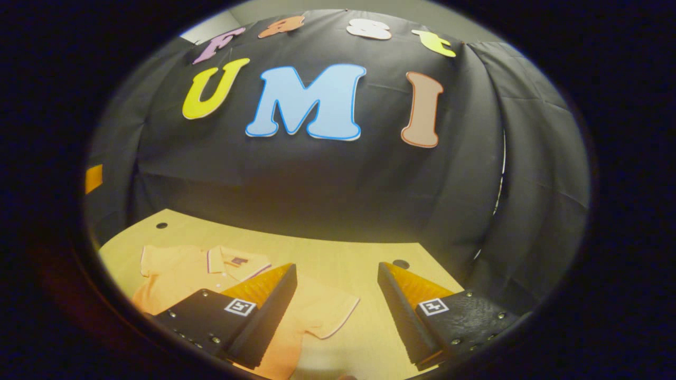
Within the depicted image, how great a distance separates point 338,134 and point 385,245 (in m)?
0.43

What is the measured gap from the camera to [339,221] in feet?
1.74

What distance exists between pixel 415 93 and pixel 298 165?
46.4 centimetres

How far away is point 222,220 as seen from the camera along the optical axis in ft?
1.63

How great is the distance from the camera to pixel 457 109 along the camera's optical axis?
422 millimetres

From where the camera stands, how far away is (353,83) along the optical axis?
15.68 inches

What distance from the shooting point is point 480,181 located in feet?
1.59

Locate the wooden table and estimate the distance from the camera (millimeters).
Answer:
(338, 253), 476 millimeters

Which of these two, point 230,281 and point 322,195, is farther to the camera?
point 322,195

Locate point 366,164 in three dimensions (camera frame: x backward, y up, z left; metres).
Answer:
(-0.479, 0.099, -0.079)

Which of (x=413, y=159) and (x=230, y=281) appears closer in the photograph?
(x=230, y=281)

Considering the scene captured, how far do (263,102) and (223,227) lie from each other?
0.50m

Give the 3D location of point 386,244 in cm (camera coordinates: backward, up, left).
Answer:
(-55.1, -19.8, -16.8)

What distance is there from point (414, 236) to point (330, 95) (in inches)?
24.38

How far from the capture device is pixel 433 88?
0.40 metres

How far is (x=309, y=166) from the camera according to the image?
1.538ft

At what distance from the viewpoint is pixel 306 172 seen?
0.47 meters

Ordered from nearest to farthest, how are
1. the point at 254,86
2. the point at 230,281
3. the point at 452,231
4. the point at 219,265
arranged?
the point at 230,281 < the point at 219,265 < the point at 254,86 < the point at 452,231
